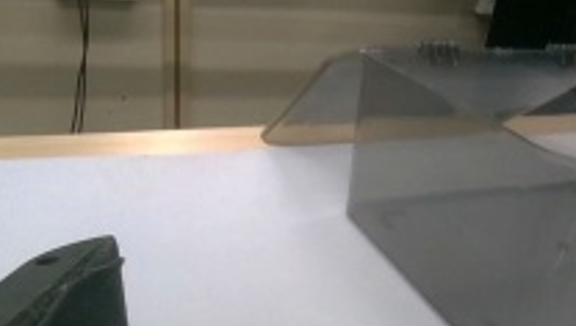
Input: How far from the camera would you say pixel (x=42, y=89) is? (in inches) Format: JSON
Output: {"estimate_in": 55.9}
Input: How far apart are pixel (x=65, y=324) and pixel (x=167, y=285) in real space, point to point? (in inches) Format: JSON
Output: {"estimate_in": 8.4}
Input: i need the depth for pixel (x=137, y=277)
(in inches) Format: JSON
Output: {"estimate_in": 11.3}
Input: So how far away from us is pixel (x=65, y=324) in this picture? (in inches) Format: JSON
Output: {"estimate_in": 2.9}
